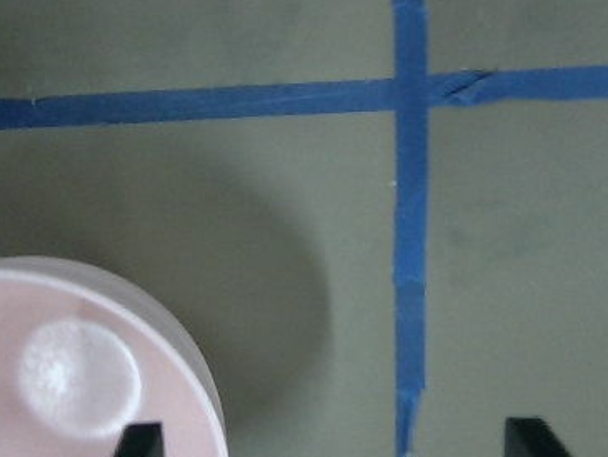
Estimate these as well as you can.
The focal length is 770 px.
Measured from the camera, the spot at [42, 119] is 23.8cm away.
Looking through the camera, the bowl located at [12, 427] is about 26.4cm away.
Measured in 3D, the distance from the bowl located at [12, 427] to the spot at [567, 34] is 21.9cm.
